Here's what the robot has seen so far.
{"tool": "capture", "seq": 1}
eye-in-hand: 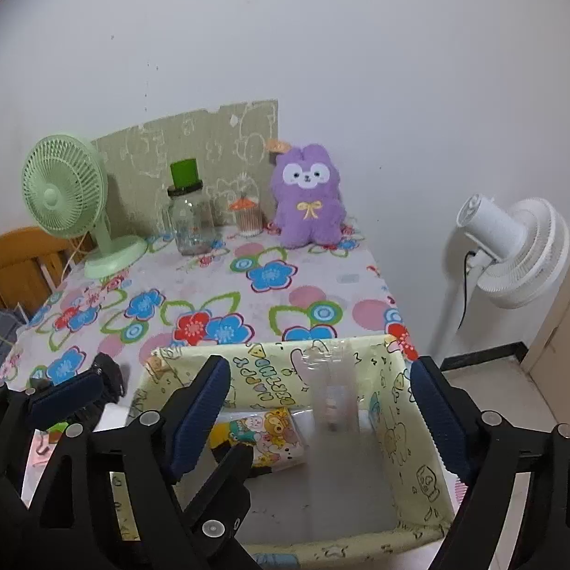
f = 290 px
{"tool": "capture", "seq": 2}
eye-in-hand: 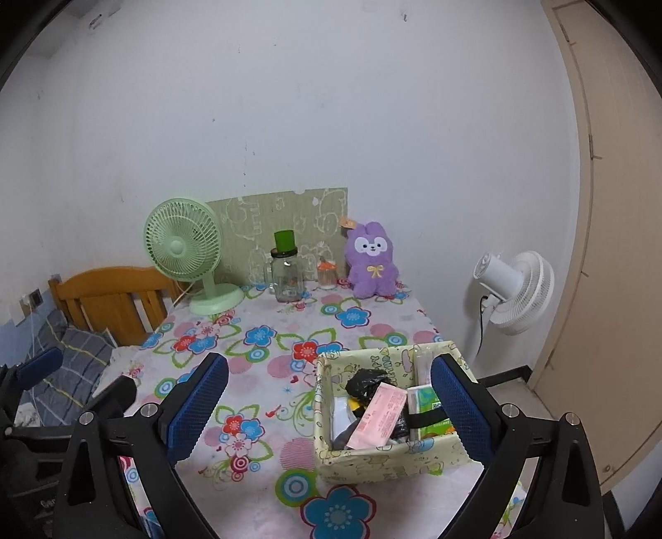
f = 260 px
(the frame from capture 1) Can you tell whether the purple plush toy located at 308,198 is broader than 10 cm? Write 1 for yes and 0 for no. 1
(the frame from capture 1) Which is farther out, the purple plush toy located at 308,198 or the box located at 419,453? It would be the purple plush toy.
